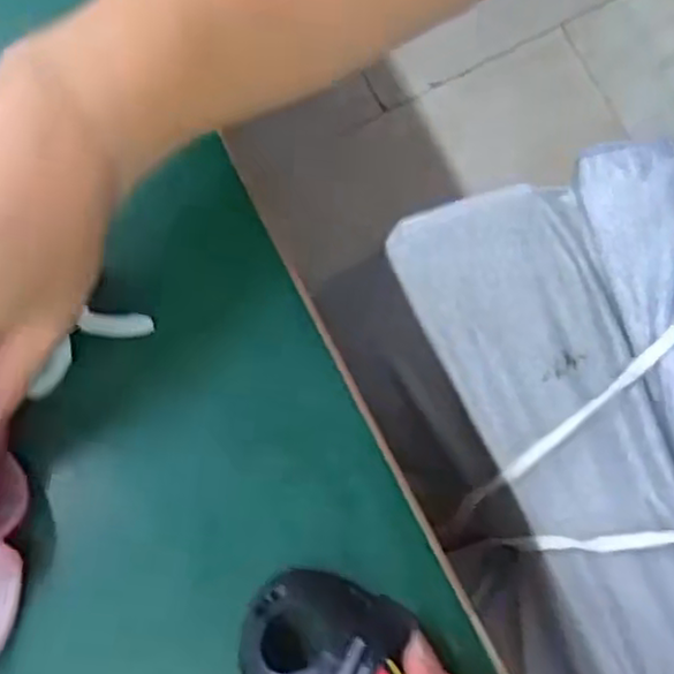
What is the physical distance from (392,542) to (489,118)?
94.3 centimetres

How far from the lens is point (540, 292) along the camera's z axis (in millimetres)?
479

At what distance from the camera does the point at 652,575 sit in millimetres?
429

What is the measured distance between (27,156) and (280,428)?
144 millimetres

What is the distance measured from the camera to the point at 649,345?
445mm

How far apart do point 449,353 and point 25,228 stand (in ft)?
0.97

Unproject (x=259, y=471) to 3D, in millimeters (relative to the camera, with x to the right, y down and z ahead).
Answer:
(-33, 59, 329)

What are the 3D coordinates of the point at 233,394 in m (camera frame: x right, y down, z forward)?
(-0.045, 0.027, 0.339)

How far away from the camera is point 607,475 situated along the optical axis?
46.1 cm

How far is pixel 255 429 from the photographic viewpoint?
335mm

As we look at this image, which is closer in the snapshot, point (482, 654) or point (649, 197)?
point (482, 654)

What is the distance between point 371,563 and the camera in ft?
1.05

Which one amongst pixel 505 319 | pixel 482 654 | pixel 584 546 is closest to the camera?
pixel 482 654

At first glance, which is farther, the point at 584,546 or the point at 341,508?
the point at 584,546

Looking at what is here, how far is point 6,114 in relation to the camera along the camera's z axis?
0.27m

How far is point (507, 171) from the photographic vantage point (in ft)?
3.83

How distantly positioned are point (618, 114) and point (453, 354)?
0.79 m

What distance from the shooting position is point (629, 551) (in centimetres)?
43.2

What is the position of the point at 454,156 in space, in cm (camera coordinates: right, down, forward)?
(17.2, -25.4, 115.1)

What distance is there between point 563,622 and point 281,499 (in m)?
0.21

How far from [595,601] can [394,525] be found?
181mm

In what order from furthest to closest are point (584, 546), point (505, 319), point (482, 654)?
point (505, 319)
point (584, 546)
point (482, 654)

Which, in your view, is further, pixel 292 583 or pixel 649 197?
pixel 649 197
